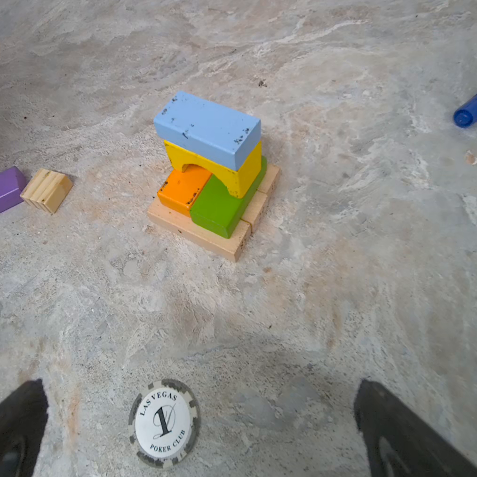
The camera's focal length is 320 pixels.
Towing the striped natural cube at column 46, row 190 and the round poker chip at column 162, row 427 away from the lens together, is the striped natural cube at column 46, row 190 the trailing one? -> No
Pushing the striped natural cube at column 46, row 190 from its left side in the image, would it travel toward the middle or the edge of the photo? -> The middle
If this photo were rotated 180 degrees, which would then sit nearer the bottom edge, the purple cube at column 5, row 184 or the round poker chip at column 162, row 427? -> The purple cube
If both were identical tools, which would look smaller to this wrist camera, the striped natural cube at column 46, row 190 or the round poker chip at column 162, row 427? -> The striped natural cube
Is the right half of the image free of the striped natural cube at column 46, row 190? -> Yes
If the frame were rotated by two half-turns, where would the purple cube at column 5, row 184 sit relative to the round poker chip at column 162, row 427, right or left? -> Left
